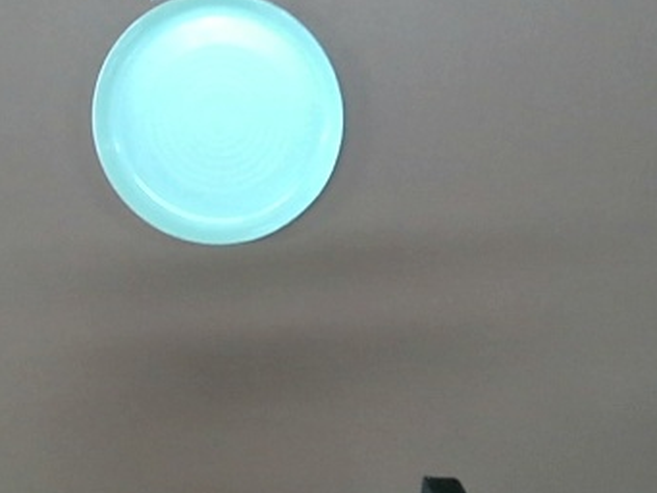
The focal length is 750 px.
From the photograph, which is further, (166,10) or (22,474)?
(22,474)

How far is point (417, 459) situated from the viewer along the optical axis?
0.617m

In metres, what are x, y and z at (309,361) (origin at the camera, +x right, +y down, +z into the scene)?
(-0.017, 0.090, 0.597)

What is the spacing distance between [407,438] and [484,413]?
0.209ft

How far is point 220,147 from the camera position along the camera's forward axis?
1.831 ft

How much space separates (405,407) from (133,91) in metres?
0.325

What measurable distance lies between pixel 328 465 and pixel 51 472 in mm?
228

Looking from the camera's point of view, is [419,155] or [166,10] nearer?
[166,10]

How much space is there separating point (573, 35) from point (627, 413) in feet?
0.972

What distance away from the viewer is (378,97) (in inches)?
22.00

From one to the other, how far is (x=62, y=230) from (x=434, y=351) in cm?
30.6

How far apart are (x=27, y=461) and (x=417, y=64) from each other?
0.444 m

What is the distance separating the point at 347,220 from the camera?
0.576 metres

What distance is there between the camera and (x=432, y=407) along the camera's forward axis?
0.610 meters

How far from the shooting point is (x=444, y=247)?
0.584 m

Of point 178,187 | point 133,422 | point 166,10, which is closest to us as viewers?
point 166,10

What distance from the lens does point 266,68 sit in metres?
0.548

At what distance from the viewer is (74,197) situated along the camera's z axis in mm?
560

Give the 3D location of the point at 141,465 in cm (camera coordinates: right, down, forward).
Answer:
(-15.4, 17.9, 60.6)

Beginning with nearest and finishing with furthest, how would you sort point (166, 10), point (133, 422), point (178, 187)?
point (166, 10)
point (178, 187)
point (133, 422)

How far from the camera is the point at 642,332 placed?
1.989ft

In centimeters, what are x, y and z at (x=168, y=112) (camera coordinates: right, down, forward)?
(-12.1, -10.1, 55.0)
